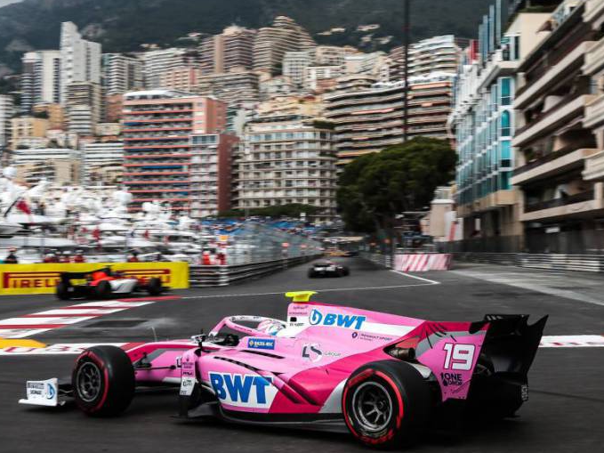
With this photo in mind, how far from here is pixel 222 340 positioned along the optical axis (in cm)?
687

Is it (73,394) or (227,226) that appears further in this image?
(227,226)

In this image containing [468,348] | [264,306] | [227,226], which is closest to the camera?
[468,348]

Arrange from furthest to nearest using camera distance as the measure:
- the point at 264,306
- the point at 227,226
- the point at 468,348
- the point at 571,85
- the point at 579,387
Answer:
the point at 571,85, the point at 227,226, the point at 264,306, the point at 579,387, the point at 468,348

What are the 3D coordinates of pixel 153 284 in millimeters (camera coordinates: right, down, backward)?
(-4545, 1770, -24560)

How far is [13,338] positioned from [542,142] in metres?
57.0

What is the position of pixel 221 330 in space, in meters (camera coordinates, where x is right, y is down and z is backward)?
(-0.71, 0.92, -7.10)

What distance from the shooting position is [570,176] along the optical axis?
57855mm

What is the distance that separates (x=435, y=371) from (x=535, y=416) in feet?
5.22

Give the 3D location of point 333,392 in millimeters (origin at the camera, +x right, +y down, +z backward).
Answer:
(224, 1196, -5774)

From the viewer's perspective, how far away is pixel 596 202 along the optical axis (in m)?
47.9

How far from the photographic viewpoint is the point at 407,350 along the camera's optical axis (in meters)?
5.85

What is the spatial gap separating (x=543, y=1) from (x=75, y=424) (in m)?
72.7

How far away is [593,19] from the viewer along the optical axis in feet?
148

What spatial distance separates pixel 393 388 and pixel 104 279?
62.4ft

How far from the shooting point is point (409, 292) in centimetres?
2511

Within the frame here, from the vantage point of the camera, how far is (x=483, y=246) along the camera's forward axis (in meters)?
70.6

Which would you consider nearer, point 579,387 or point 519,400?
point 519,400

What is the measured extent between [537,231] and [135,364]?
2577 inches

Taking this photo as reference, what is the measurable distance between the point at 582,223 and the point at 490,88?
936 inches

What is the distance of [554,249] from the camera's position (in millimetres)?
49071

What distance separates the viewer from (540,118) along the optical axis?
61.3 metres

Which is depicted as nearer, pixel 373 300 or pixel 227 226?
pixel 373 300
